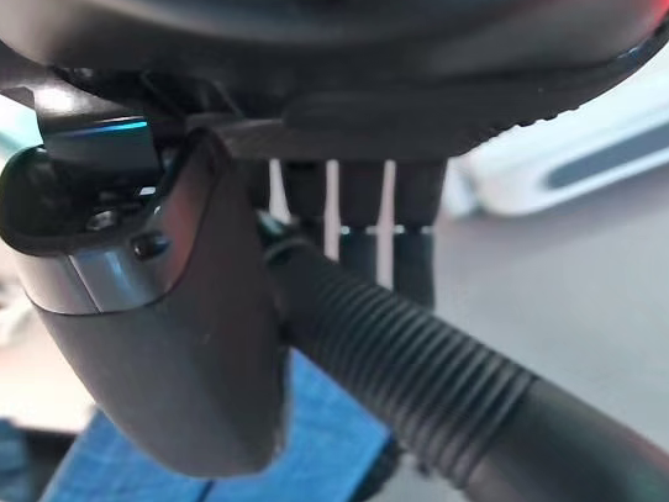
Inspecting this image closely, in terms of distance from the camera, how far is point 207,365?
2.51 inches

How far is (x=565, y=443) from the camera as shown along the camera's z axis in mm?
67

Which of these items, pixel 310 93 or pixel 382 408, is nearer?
pixel 310 93

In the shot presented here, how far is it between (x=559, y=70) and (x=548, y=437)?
61 millimetres

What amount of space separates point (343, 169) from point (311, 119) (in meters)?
0.06

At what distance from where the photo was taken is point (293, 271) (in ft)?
0.32

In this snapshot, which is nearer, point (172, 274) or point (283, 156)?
point (172, 274)

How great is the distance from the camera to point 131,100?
5.3 centimetres

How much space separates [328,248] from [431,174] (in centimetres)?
4.1

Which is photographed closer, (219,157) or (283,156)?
(219,157)

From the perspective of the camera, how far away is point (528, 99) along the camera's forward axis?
0.196 ft

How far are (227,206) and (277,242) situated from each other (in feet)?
0.13

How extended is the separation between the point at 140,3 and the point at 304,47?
0.060 ft

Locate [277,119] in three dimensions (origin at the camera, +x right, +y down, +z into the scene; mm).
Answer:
(-10, -22, 64)

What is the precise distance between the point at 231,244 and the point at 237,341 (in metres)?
0.02

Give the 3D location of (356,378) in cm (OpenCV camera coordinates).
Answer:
(0.5, 3.0, 8.5)

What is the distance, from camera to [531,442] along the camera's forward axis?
68 mm

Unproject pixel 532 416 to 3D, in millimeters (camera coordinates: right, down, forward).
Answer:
(37, 31, 71)

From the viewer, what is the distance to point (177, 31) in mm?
44

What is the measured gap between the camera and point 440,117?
0.210 ft

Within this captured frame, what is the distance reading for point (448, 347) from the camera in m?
0.08
